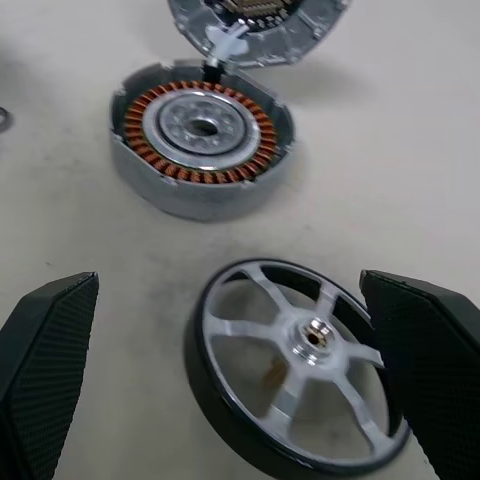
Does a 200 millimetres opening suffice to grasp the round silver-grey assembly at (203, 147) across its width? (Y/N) Y
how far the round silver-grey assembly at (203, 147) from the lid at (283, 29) 79 millimetres
